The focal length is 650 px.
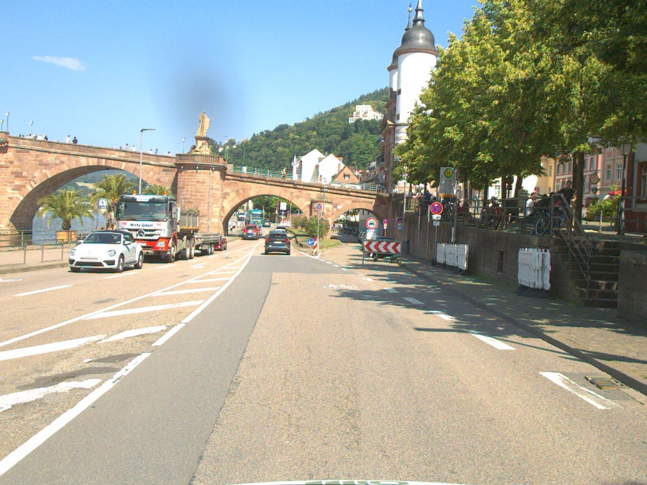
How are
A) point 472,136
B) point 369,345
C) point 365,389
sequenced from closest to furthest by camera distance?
point 365,389 → point 369,345 → point 472,136

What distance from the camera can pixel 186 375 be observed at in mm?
6876

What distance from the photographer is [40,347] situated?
8298mm

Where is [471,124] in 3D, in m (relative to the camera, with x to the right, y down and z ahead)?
(5.81, -4.42, 25.68)

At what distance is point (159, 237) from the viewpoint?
3060cm

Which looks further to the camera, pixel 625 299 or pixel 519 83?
pixel 519 83

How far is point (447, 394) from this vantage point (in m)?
6.33

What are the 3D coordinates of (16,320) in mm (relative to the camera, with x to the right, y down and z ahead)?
(-5020, 1213, 10688)

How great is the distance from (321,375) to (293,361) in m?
0.77

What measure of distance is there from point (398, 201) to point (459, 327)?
5392 centimetres

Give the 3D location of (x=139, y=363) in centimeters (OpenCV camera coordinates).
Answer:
(-211, 132, 750)

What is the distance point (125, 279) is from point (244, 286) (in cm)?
403

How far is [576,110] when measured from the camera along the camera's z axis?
1936 centimetres

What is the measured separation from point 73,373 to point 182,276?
14.3 metres

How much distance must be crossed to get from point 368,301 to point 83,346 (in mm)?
7303

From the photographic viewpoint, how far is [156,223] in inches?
1203

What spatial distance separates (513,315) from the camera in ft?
39.0

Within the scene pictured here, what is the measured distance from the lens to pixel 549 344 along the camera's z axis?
904 centimetres

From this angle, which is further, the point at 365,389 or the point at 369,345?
the point at 369,345

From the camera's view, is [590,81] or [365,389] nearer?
[365,389]

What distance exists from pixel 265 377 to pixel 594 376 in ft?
11.7

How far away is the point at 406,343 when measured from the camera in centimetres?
900

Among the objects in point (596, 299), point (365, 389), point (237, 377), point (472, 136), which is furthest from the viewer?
point (472, 136)
